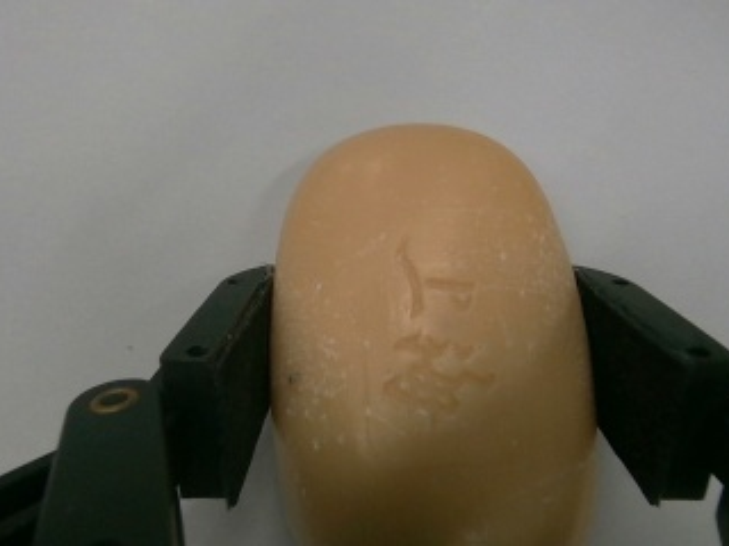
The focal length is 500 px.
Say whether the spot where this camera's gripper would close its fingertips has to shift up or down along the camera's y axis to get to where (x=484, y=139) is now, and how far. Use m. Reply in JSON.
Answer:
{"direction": "up", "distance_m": 0.033}

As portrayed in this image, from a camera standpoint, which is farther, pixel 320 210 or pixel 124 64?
pixel 124 64

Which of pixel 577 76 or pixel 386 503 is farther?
pixel 577 76

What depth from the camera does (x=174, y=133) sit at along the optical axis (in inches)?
4.92

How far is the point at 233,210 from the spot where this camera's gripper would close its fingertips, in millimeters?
48

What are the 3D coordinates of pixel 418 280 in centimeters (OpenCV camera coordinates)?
(0.8, 0.1, 7.3)

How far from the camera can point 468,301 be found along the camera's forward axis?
0.236ft

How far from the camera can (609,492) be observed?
0.090m

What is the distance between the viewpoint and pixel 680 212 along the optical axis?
115 millimetres

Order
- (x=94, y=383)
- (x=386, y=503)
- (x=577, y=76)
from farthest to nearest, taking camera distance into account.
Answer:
(x=577, y=76) > (x=94, y=383) > (x=386, y=503)

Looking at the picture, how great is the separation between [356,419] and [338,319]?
0.015 m

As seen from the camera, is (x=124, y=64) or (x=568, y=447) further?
(x=124, y=64)

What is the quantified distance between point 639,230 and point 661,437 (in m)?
0.060

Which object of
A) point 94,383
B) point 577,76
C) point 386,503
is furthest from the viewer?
point 577,76

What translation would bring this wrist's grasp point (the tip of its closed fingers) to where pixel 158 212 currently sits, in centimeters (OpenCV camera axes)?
(-6.0, -2.2, 0.5)

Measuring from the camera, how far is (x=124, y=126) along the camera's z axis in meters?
0.126

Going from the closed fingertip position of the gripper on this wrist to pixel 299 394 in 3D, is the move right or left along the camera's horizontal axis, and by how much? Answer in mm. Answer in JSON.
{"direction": "left", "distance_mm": 20}

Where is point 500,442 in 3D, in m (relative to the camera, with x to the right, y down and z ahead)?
(0.019, 0.023, 0.068)

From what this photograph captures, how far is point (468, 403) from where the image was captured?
6.7 centimetres

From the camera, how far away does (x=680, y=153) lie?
0.120 metres

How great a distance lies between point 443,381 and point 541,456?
18 mm

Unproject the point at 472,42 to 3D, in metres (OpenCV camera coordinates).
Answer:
(0.029, -0.062, 0.131)

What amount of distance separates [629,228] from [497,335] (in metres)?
0.064

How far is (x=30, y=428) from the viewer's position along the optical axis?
4.08 inches

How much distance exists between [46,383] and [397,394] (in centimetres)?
8.3

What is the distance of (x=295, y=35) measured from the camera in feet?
0.438

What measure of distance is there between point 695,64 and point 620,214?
0.166ft
